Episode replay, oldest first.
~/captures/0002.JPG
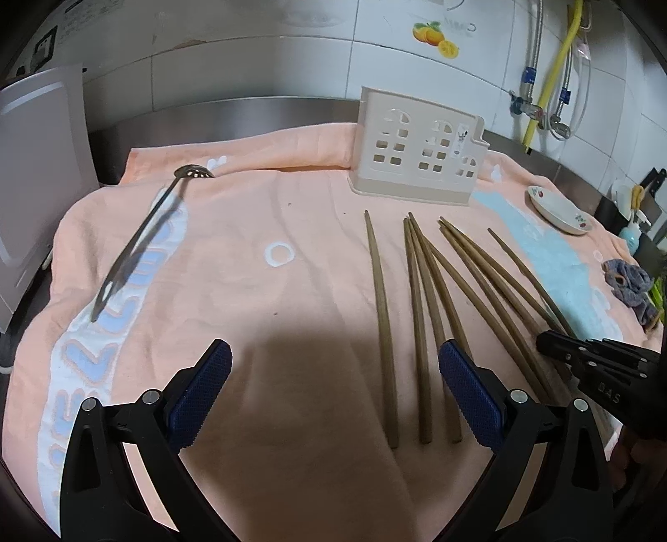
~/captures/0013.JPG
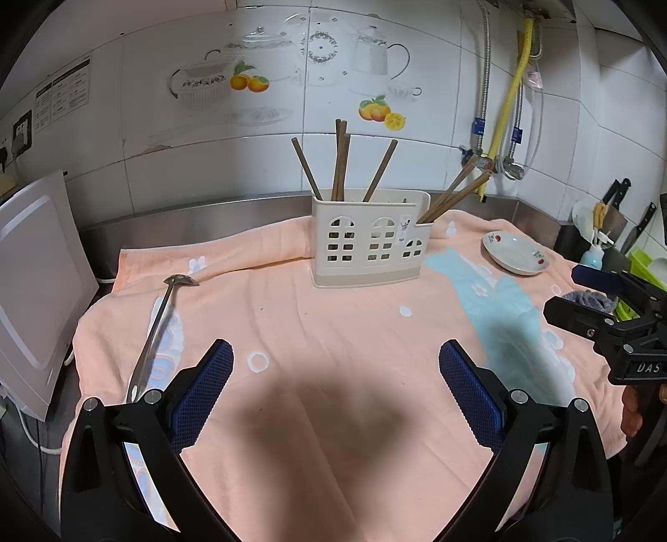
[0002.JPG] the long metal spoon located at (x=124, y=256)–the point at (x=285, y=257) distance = 16 cm.
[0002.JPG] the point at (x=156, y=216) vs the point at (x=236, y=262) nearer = The point at (x=236, y=262).
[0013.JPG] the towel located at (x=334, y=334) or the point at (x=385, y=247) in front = The towel located at (x=334, y=334).
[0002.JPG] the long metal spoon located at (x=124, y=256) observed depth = 18 cm.
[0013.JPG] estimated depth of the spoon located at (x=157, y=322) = 28 cm.
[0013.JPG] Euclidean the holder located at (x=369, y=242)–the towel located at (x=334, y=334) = 14 cm.
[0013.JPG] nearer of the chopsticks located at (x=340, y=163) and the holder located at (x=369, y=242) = The chopsticks.
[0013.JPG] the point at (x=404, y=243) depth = 39 cm.
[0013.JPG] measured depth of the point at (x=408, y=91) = 39 cm.
